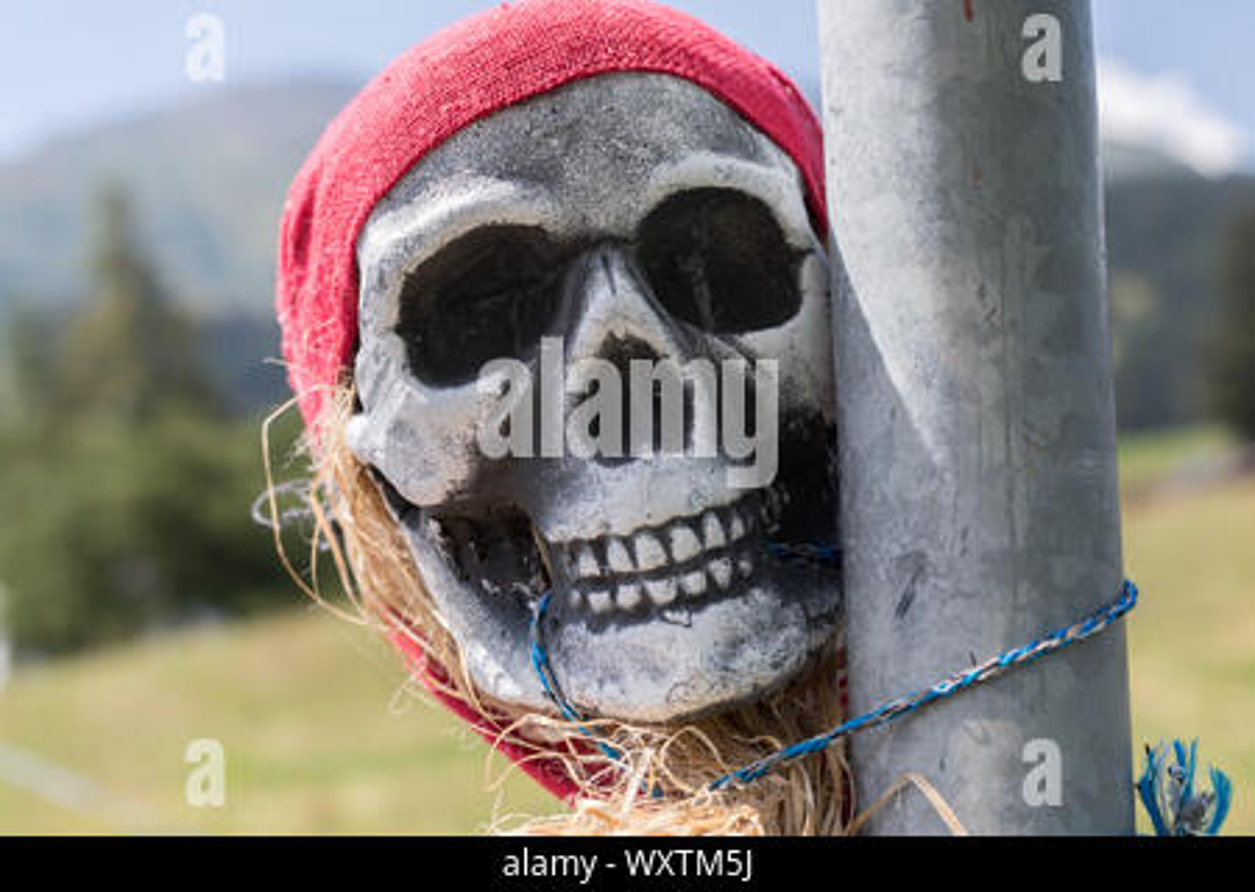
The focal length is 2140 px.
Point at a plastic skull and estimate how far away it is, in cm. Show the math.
Location: (617, 296)
Edges: (561, 90), (656, 720)
Size in the image = √((656 − 561)² + (720 − 90)²) = 637 px
Physical size ≈ 19.1 cm
Depth = focal length × physical size / size in the image = 2140 × 19.1 / 637 = 64.2 cm
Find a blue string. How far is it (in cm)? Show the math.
Location: (865, 717)
Edges: (559, 706), (1133, 606)
Size in the image = √((1133 − 559)² + (706 − 606)²) = 583 px
Physical size ≈ 15.1 cm
Depth = focal length × physical size / size in the image = 2140 × 15.1 / 583 = 55.4 cm
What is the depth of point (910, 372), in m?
0.55
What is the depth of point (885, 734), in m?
0.56
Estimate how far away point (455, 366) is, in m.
0.66
